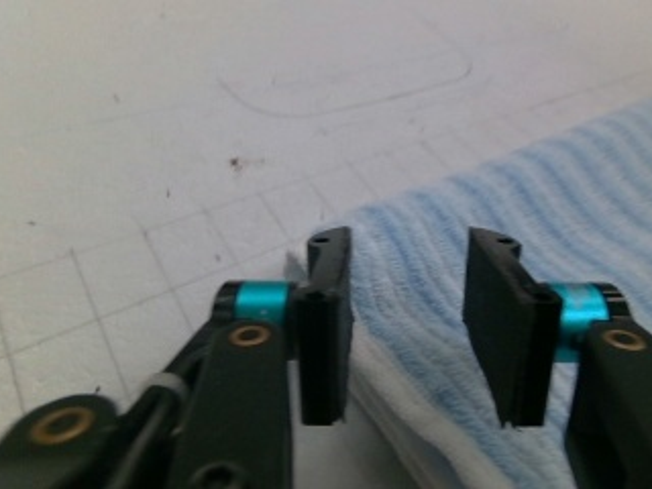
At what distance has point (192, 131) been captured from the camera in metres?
0.177

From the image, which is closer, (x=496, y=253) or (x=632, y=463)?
(x=632, y=463)

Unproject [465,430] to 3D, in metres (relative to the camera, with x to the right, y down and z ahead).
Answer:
(0.031, 0.041, 0.095)

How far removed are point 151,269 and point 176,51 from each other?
0.403ft

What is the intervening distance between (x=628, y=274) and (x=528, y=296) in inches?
4.76

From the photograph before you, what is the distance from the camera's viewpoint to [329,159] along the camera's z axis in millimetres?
178

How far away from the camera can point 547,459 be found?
93mm

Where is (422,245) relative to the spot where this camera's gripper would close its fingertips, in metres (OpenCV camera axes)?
(0.013, -0.007, 0.035)

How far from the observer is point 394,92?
217mm

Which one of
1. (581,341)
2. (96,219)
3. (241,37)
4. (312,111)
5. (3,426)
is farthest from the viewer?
(241,37)

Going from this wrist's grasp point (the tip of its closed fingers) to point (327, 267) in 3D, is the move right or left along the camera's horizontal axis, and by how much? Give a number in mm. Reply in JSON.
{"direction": "left", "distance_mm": 20}

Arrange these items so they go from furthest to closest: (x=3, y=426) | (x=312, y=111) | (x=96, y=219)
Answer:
(x=312, y=111) > (x=96, y=219) > (x=3, y=426)

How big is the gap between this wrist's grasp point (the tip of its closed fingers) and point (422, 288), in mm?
23

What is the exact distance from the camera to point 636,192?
0.193m

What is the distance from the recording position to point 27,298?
125mm

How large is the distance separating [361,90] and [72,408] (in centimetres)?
18.8

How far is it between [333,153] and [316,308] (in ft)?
0.386

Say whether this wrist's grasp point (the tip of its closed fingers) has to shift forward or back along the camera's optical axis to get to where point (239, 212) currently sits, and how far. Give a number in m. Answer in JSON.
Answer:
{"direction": "forward", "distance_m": 0.042}

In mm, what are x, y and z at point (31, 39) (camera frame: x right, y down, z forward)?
(-124, -87, 198)

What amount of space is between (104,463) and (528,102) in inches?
9.74

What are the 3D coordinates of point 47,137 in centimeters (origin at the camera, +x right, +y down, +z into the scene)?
(-9.7, -3.7, 16.3)

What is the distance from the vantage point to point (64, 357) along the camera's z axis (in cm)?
11.6

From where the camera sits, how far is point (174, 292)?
0.433 ft

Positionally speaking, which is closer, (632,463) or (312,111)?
(632,463)

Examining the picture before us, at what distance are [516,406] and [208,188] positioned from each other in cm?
12.2

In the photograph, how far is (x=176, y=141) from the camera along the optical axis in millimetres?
172

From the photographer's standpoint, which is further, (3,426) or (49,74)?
(49,74)
